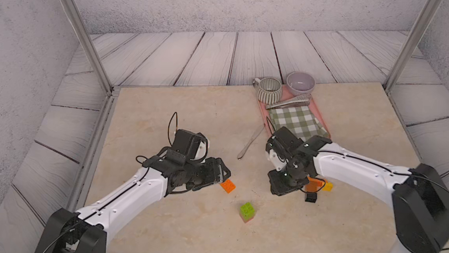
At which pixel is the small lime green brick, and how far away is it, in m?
(247, 211), 0.845 m
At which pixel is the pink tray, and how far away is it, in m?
(287, 97), 1.186 m
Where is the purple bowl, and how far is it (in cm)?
(299, 83), 120.5 cm
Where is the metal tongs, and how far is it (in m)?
(296, 101), 1.130 m
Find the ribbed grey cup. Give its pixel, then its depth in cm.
(269, 90), 112.9 cm
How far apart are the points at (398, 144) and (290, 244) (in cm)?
54.8
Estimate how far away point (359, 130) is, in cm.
109.5
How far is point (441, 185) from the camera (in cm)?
46.3
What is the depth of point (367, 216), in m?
0.881
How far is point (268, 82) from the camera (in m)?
1.188
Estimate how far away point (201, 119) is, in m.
1.130
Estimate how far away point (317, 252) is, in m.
0.827
